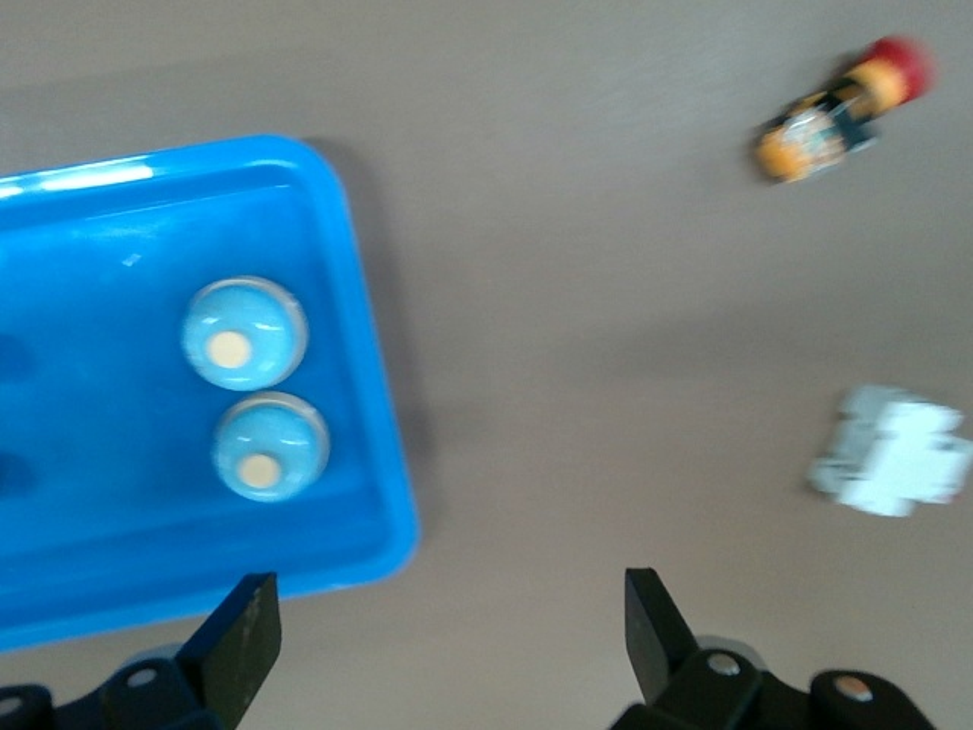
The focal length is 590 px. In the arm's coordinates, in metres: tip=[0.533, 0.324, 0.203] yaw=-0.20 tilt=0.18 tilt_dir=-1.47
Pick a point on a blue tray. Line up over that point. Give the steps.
Blue tray: at (123, 531)
Going straight down, the gripper lands at: (450, 370)
Offset right in the image ≈ -0.211 m
Offset up in the image ≈ -0.100 m
Image right, in the arm's axes = (cos(yaw), sin(yaw)) = (cos(-0.20), sin(-0.20)) = (0.980, -0.199)
Image up, in the arm's axes = (-sin(yaw), cos(yaw)) = (0.199, 0.980)
Move = offset right × image right + offset up × image up = -0.211 × (0.980, -0.199) + (-0.100) × (0.199, 0.980) = (-0.227, -0.056) m
Target = tip + move = (0.533, 0.324) + (-0.227, -0.056) = (0.306, 0.268) m
Length of the move = √((-0.227)² + (-0.056)²) = 0.234 m
Lined up before the move (within 0.02 m)? 0.234 ≥ 0.02, so no
